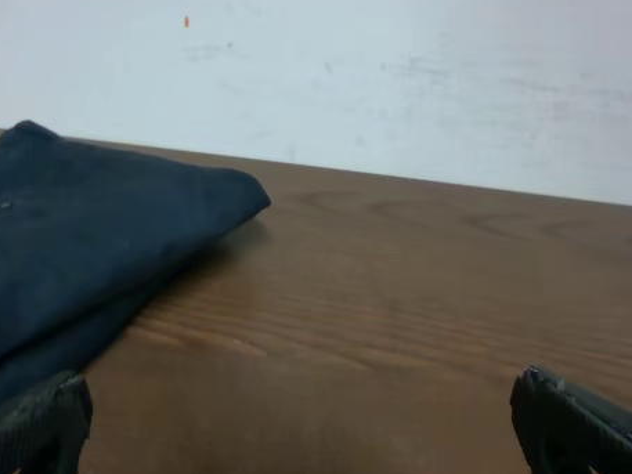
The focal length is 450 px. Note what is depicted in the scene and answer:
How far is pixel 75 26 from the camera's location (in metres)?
0.552

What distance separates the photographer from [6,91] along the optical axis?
60.2 centimetres

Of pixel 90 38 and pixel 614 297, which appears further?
pixel 90 38

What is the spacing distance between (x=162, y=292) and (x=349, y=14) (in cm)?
38.0

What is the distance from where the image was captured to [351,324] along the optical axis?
14.25 inches

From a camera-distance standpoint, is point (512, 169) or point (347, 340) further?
point (512, 169)

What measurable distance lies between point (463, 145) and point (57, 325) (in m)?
0.506

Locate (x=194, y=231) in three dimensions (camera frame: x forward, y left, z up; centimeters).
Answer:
(33.1, 9.1, 0.4)

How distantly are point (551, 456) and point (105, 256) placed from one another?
0.876 feet

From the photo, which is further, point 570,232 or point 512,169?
point 512,169

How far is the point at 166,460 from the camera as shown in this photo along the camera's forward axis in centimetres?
24.8

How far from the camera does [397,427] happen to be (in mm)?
284

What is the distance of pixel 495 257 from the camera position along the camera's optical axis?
471mm

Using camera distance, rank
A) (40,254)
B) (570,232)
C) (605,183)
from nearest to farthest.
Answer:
(40,254) < (570,232) < (605,183)

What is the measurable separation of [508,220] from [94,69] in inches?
22.02

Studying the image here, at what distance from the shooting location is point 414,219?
0.523 metres

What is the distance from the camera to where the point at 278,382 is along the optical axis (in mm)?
304

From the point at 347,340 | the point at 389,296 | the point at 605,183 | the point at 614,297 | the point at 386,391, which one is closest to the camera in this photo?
the point at 386,391

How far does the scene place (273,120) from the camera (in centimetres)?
59.2

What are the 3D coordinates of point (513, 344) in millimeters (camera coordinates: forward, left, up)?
(361, -157, -86)

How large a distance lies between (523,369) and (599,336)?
9.4cm

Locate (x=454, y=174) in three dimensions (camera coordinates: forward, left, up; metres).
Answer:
(0.609, -0.186, 0.084)

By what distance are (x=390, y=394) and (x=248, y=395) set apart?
0.096m
